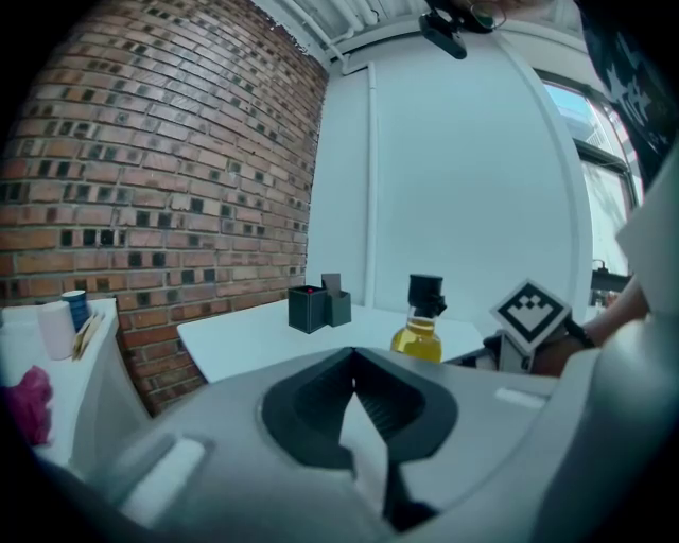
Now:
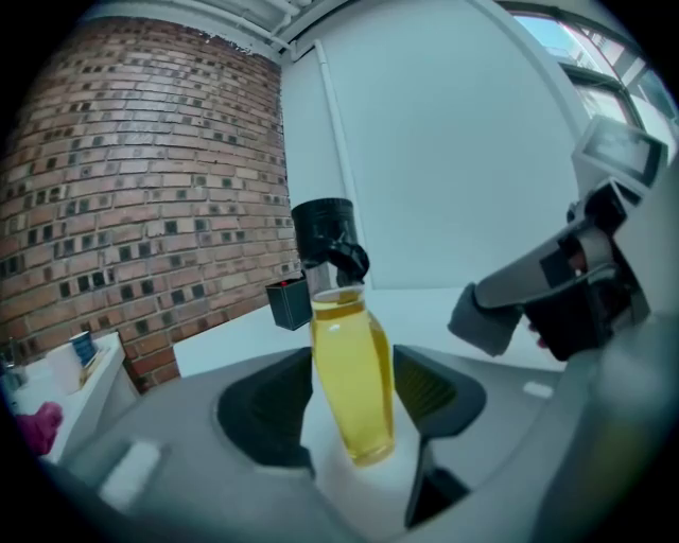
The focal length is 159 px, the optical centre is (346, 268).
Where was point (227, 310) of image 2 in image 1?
[232, 299]
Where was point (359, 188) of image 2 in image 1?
[381, 215]
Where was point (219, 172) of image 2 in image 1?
[254, 164]
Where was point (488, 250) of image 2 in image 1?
[477, 293]
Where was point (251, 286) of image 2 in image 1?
[259, 282]
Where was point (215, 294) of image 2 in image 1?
[225, 282]
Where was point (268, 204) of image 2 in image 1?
[291, 206]
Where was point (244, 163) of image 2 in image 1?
[278, 162]
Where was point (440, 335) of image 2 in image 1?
hidden
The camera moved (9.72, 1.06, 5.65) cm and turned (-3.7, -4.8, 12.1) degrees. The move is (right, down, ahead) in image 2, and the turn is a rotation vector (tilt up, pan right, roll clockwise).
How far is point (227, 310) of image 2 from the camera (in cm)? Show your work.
Same point in image 1: (232, 299)
Lens distortion: too large to triangulate
Estimated depth ≈ 52.7 cm
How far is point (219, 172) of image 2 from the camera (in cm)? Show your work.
Same point in image 1: (254, 164)
Lens distortion: too large to triangulate
Estimated depth ≈ 48.9 cm
